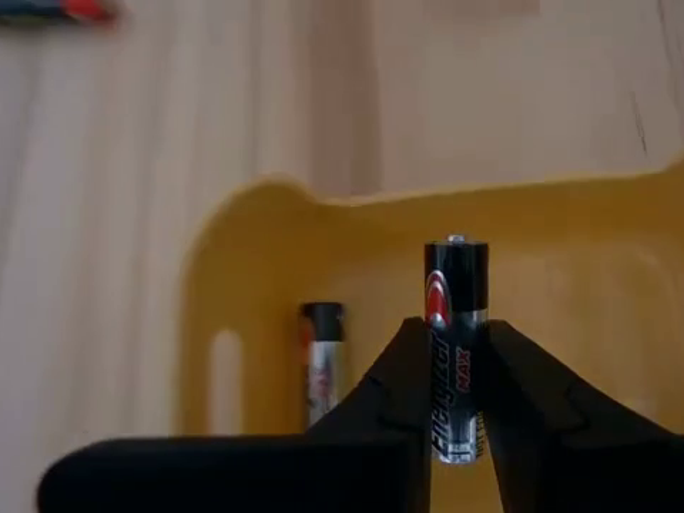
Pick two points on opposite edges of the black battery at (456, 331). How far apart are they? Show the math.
Physical span ≈ 4.7 cm
Edge pixels: (456, 235), (456, 463)
Span in the image = 463 − 235 = 228 px
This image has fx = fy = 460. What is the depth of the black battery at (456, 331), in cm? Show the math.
Depth = focal length × physical span / span in the image = 460 × 4.7 / 228 = 9.5 cm
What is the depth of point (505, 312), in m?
0.153
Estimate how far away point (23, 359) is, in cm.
16.3
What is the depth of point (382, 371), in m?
0.077
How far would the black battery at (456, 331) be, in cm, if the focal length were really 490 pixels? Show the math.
Depth = focal length × physical span / span in the image = 490 × 4.7 / 228 = 10.1 cm
